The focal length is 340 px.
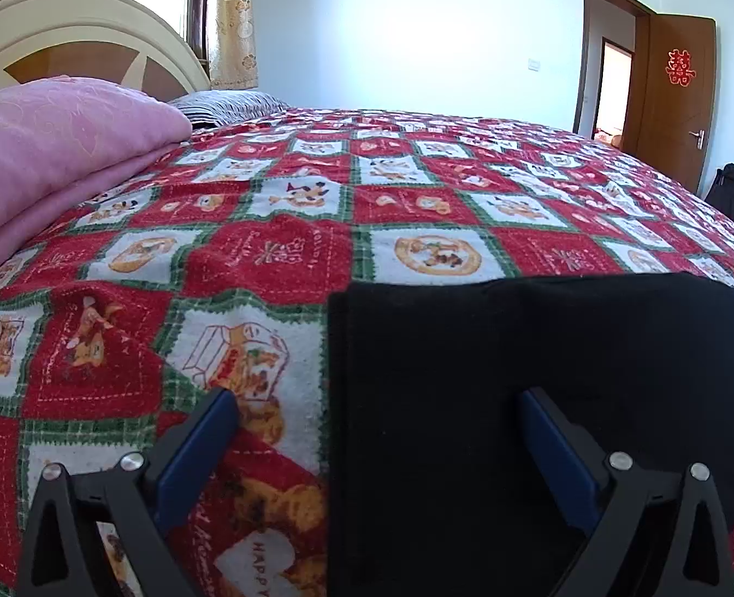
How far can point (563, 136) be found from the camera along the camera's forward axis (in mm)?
1039

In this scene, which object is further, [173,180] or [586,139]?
[586,139]

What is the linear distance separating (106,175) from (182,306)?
0.36 metres

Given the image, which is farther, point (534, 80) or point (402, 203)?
point (534, 80)

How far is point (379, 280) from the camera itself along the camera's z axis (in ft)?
0.55

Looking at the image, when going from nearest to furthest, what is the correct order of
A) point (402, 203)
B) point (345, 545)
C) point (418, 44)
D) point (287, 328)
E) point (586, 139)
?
1. point (345, 545)
2. point (287, 328)
3. point (402, 203)
4. point (586, 139)
5. point (418, 44)

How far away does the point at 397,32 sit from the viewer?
5.519 ft

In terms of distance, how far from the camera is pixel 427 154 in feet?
1.42

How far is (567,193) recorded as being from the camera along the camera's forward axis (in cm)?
37.2

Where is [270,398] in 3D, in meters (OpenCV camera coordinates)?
(-0.034, 0.035, 0.110)

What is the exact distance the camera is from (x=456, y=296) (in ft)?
0.39

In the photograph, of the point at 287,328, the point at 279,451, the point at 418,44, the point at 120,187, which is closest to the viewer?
the point at 279,451

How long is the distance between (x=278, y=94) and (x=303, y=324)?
2.32 metres

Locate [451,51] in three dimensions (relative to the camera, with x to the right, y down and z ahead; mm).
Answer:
(567, -1667, 1757)

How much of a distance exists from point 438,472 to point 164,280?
0.16 meters

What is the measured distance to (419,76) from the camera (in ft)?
6.14

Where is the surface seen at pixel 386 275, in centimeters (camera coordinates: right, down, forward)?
(1.0, -1.2, 17.0)

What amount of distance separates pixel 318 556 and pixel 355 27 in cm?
243.2

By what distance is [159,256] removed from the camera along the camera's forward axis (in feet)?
0.57

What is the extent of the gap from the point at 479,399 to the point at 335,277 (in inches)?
3.79

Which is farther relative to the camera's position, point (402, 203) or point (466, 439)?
point (402, 203)

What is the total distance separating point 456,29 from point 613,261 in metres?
2.34

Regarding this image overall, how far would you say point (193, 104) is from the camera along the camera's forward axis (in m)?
0.79
